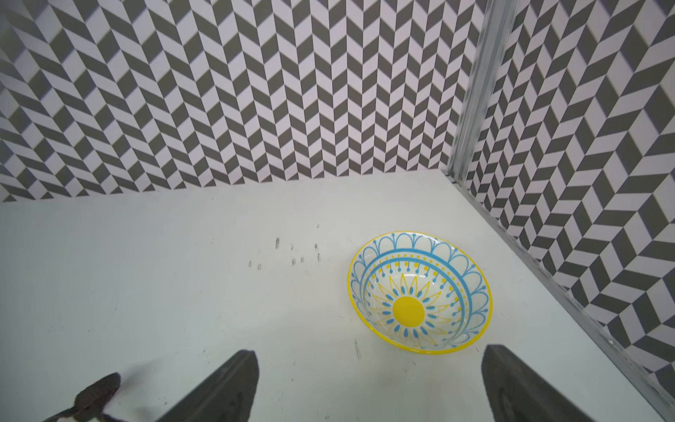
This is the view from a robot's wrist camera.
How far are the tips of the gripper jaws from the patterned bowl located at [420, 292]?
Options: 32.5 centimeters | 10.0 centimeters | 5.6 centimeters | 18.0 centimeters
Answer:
18.0 centimeters
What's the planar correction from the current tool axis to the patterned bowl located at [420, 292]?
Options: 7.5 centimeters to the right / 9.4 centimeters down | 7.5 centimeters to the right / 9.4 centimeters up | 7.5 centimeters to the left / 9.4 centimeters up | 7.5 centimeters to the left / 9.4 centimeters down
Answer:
7.5 centimeters to the right / 9.4 centimeters down
